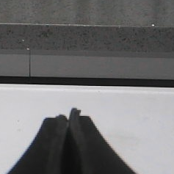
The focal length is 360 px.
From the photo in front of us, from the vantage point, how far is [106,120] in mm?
462

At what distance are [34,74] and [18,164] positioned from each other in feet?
1.475

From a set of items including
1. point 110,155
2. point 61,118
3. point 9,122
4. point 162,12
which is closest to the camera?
point 110,155

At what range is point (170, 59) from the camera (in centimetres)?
52.5

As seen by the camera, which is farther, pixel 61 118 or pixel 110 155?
pixel 61 118

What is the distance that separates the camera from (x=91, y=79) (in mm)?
541

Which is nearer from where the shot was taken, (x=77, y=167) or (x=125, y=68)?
(x=77, y=167)

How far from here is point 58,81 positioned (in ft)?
1.766

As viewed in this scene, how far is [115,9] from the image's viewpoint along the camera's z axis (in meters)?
0.562

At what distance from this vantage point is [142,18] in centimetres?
52.8

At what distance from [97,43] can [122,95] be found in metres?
0.082

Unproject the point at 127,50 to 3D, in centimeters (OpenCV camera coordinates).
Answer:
(5.7, -5.2, 51.2)

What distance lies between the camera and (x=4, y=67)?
0.519 metres

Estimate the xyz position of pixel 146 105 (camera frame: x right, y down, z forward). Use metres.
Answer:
(0.080, 0.024, 0.500)

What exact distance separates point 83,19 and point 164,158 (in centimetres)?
22.2

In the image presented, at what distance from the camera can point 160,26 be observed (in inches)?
19.72

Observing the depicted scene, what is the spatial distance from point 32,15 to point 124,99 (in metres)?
0.180

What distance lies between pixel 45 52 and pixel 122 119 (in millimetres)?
142

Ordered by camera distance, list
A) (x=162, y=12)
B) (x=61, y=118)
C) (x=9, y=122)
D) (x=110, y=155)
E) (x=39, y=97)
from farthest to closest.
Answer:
(x=162, y=12), (x=39, y=97), (x=9, y=122), (x=61, y=118), (x=110, y=155)

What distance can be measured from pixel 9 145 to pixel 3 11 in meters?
0.223

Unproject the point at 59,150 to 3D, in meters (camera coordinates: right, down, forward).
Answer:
(-0.007, 0.015, 0.090)

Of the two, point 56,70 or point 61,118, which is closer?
point 61,118

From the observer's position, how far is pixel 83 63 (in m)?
0.522
